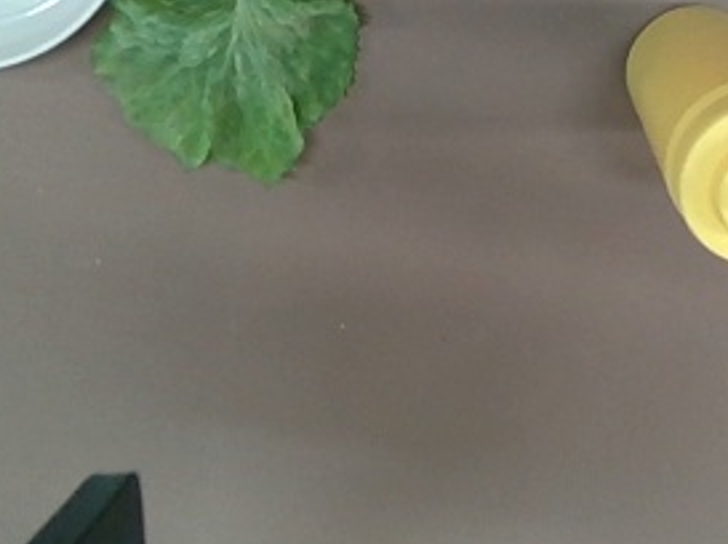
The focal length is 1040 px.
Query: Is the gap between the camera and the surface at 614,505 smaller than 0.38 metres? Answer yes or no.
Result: No.
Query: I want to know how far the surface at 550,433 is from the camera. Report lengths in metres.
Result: Depth: 0.581 metres.
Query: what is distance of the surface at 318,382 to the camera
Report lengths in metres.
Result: Approximately 0.585 metres.
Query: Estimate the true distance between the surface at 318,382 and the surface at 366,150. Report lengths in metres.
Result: It comes to 0.137 metres.
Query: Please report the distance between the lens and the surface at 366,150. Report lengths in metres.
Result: Roughly 0.524 metres.
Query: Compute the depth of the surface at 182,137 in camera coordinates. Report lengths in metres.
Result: Close to 0.524 metres.
